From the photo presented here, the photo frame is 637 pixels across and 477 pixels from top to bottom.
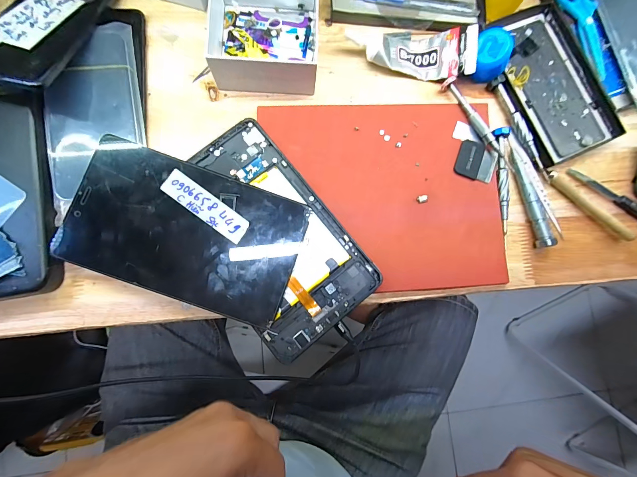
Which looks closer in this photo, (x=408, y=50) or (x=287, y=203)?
(x=287, y=203)

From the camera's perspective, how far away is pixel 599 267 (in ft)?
1.021

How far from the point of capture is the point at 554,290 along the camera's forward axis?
1.009 meters

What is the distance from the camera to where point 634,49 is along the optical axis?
319mm

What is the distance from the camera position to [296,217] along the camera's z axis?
0.892ft

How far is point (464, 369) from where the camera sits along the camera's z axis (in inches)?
39.72

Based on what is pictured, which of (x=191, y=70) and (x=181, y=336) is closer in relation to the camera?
(x=191, y=70)

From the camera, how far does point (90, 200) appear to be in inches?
10.32

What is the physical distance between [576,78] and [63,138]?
54.2 cm

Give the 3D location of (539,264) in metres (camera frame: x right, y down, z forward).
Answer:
(0.235, 0.027, 0.306)

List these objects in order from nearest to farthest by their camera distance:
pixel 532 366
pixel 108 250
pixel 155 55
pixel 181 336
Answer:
pixel 108 250
pixel 155 55
pixel 181 336
pixel 532 366

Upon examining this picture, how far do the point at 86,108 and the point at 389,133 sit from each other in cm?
29.5

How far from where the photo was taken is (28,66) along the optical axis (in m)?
0.237

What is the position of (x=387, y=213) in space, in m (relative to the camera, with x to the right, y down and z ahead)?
(0.070, -0.025, 0.290)

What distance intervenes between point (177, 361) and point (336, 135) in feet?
1.237

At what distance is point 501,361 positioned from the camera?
0.979 metres

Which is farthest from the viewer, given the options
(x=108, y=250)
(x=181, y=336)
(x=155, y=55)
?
(x=181, y=336)

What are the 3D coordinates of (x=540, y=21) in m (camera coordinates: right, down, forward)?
(0.255, -0.249, 0.331)

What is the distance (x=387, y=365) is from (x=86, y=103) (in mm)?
494

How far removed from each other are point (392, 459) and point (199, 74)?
1.795ft

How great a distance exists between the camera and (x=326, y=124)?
11.79 inches

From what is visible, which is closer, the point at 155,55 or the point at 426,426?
the point at 155,55

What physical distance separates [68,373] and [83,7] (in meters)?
0.813
